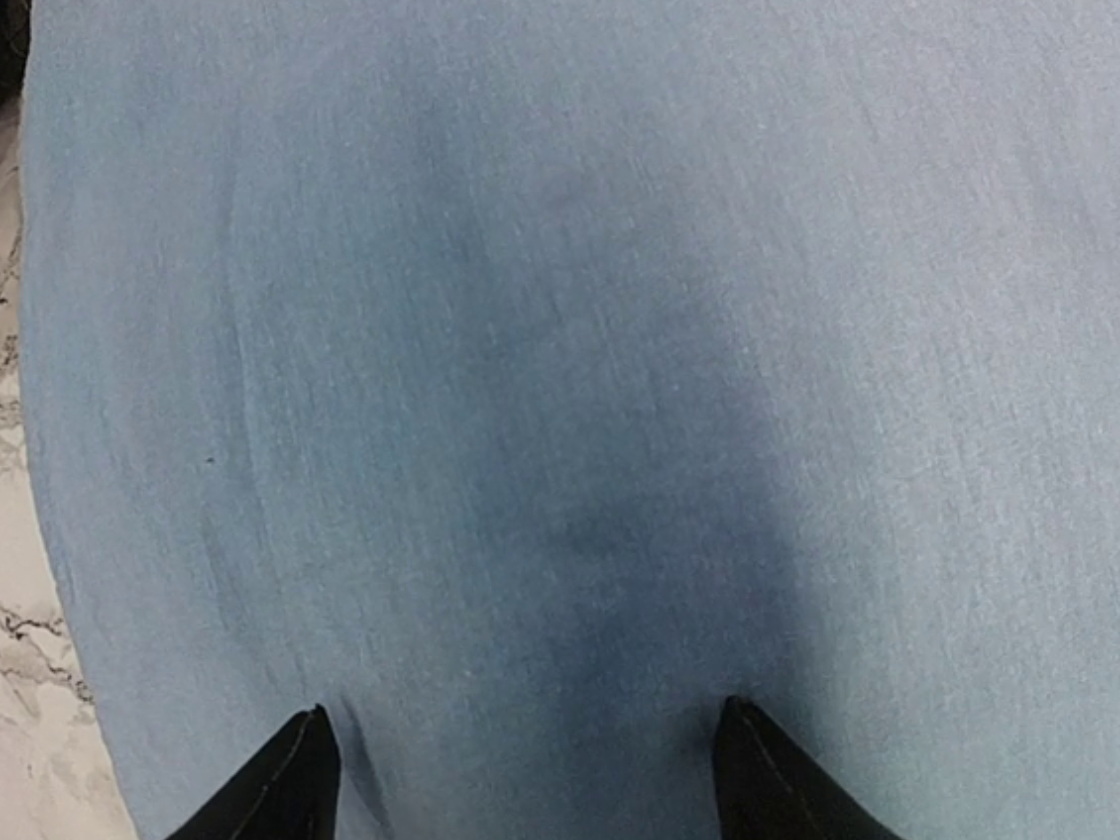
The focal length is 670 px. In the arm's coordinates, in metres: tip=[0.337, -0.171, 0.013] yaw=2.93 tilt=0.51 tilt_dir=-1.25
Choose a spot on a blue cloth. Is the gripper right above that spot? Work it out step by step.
Blue cloth: at (579, 325)
Spot straight below the gripper: (545, 715)
Gap right in the image ≈ 0.006 m
Gap up in the image ≈ 0.065 m
Image right, in the arm's axes = (cos(yaw), sin(yaw)) = (cos(2.93), sin(2.93)) = (-0.978, 0.210)
Image up, in the arm's axes = (-sin(yaw), cos(yaw)) = (-0.210, -0.978)
Move = gap right × image right + gap up × image up = 0.006 × (-0.978, 0.210) + 0.065 × (-0.210, -0.978) = (-0.020, -0.062) m
Goal = tip + move = (0.337, -0.171) + (-0.020, -0.062) = (0.317, -0.233) m
Length of the move = √((-0.020)² + (-0.062)²) = 0.065 m
Lined up (within 0.02 m)? 0.065 ≥ 0.02, so no
